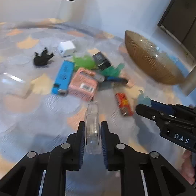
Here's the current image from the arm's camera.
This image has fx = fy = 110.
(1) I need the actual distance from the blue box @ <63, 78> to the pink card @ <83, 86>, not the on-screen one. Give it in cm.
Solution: About 3.7 centimetres.
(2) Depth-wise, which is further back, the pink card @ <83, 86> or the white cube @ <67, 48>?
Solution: The white cube is the farther one.
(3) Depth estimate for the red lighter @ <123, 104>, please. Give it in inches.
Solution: It's 7.5 inches away.
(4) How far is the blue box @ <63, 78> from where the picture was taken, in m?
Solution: Maybe 0.178 metres.
